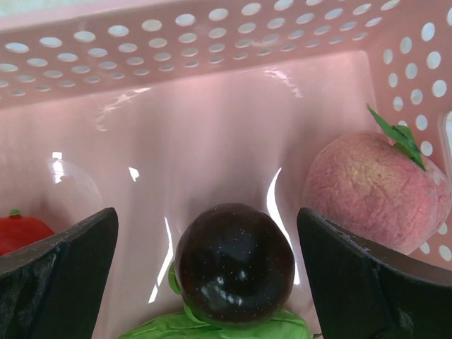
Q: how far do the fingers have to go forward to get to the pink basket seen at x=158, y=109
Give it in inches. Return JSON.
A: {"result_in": 3.2}
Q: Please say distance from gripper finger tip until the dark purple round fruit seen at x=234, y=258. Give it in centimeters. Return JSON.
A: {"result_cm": 2.5}
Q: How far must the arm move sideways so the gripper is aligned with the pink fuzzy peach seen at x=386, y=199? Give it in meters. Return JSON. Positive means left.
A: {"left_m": -0.079}
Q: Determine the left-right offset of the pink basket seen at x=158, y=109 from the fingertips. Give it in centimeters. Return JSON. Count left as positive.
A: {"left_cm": 3.3}
